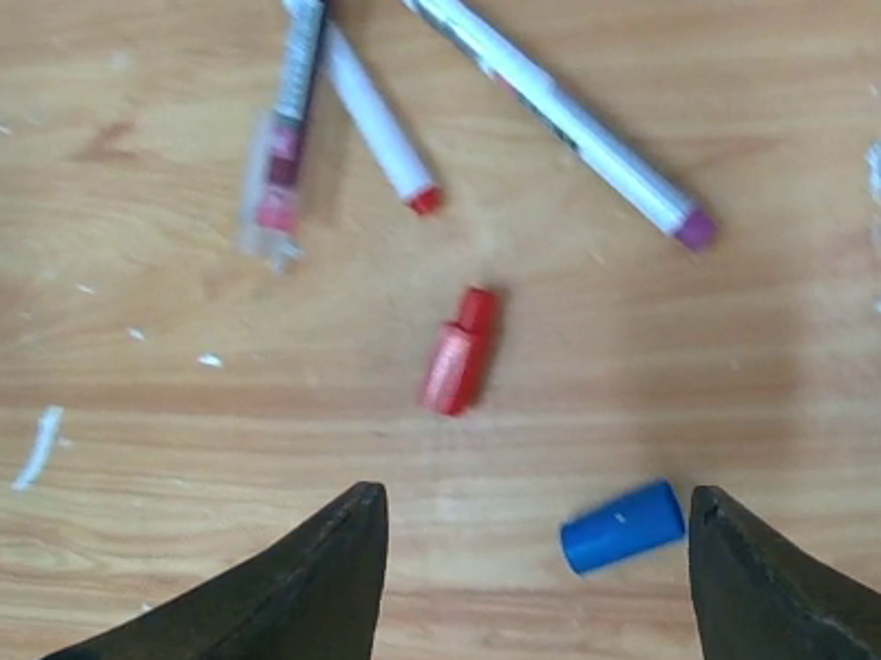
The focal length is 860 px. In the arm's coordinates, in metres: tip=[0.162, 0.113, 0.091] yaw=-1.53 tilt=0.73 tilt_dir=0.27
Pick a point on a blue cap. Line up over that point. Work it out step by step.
Blue cap: at (634, 524)
Going straight down, the gripper lands at: (582, 414)
Offset right in the picture ~ 0.016 m
Offset up in the picture ~ -0.026 m
Picture right, in the arm's axes = (cos(yaw), sin(yaw)) = (cos(-1.53), sin(-1.53)) = (0.041, -0.999)
Picture up, in the arm's axes = (-sin(yaw), cos(yaw)) = (0.999, 0.041)
Move = offset right * picture right + offset up * picture up = 0.016 * (0.041, -0.999) + (-0.026) * (0.999, 0.041) = (-0.025, -0.017) m
Goal = tip + move = (0.162, 0.113) + (-0.025, -0.017) = (0.137, 0.096) m
Length of the move = sqrt((-0.025)**2 + (-0.017)**2) = 0.030 m
Lined up before the move (within 0.02 m)? 0.030 >= 0.02, so no
